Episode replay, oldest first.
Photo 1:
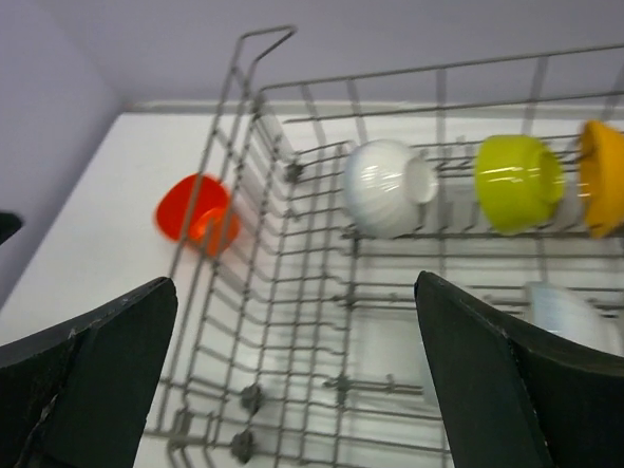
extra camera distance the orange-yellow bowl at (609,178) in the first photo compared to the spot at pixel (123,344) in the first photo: 27.6 cm
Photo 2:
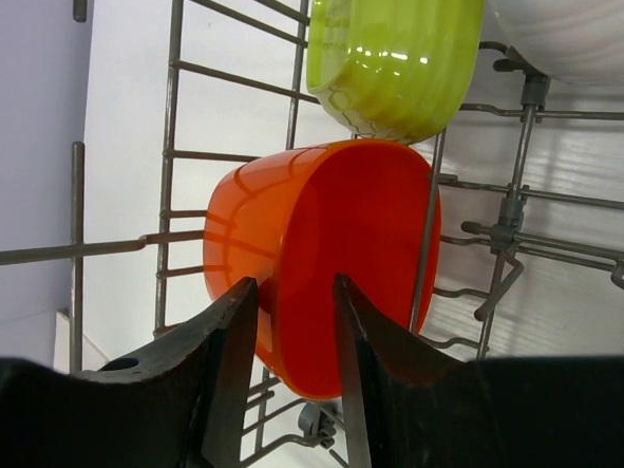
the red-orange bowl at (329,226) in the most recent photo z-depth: 23.2 cm
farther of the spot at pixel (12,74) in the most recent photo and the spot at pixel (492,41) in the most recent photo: the spot at pixel (12,74) in the most recent photo
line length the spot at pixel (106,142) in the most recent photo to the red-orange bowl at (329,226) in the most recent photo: 46.8 cm
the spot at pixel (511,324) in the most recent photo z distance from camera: 24.8 cm
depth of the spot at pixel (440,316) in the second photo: 27.5 cm
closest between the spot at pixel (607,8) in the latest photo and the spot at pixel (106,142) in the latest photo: the spot at pixel (607,8) in the latest photo
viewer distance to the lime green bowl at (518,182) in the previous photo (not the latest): 41.3 cm
